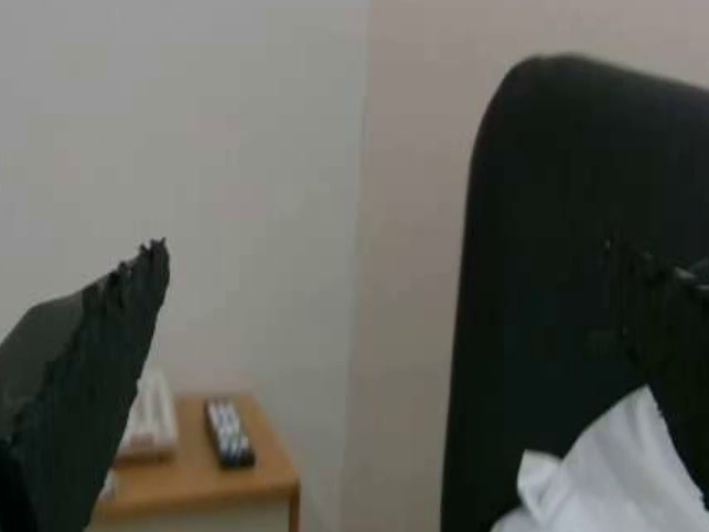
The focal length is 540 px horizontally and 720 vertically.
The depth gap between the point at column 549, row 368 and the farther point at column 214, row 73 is 44 cm.
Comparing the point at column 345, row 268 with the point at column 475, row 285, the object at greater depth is the point at column 345, row 268.
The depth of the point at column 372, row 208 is 105 cm.
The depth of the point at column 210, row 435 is 79 cm.
